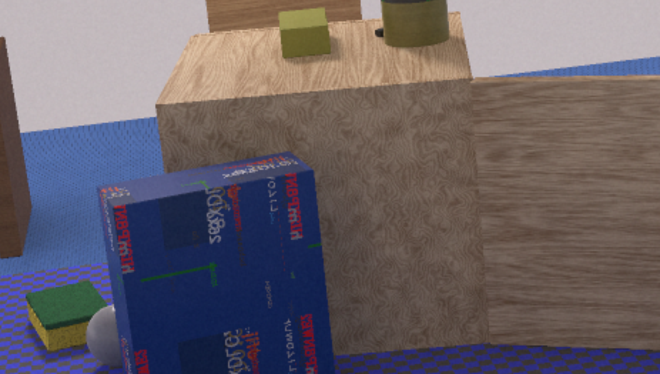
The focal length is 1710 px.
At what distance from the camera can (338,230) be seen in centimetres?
144.2

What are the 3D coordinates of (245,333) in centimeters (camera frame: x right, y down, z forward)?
(-6.6, 11.6, 135.6)

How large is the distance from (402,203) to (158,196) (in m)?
0.227

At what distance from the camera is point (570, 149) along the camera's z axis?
138.0cm

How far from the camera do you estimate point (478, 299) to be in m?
1.456

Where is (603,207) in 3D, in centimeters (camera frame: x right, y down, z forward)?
(22.3, 1.7, 138.6)

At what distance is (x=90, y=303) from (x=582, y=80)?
1.687 feet

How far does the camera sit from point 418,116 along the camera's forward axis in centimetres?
141.0

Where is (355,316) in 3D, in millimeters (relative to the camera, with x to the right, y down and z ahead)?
(22, 110, 1464)

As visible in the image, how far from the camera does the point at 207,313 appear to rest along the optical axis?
1341 mm

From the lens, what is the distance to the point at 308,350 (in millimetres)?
1377

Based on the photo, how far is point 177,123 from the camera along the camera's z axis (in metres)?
1.419

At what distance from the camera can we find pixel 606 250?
54.99 inches

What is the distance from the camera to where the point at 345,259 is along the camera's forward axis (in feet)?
4.754
